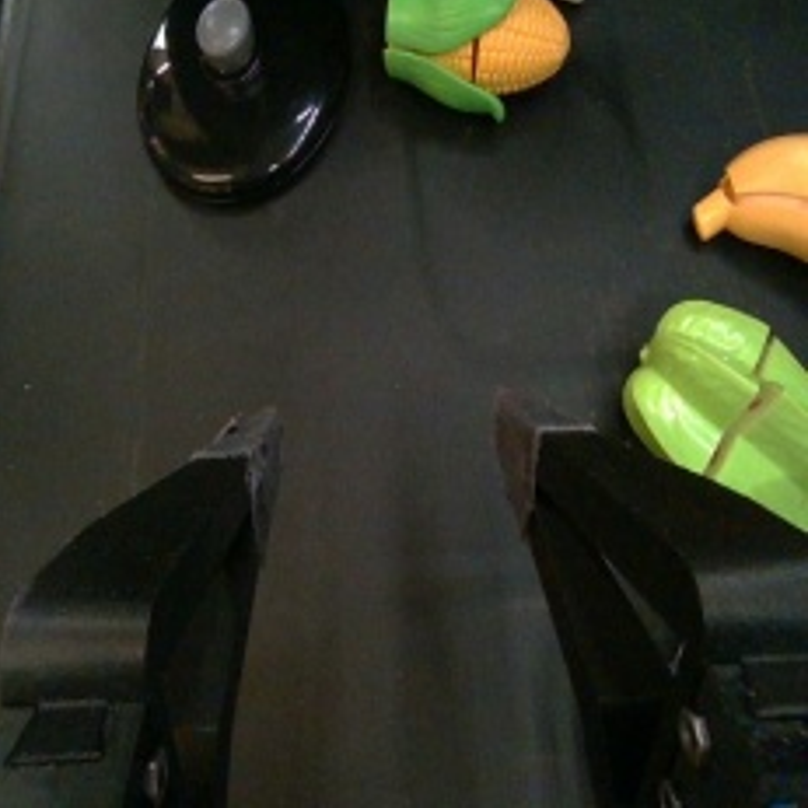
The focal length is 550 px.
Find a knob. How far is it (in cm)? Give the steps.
Location: (225, 29)
Opposite edges: (197, 34), (253, 34)
Size in pixels = 253 - 197 = 56 px
True size: about 2.7 cm
Depth = focal length * true size / size in pixels = 550 * 2.7 / 56 = 26.5 cm
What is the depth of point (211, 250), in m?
0.267
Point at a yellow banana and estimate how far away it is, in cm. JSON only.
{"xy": [757, 194], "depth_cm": 21.0}
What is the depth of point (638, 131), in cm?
24.7
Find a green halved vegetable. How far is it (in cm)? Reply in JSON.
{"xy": [725, 414], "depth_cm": 18.0}
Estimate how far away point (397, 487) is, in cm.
22.5
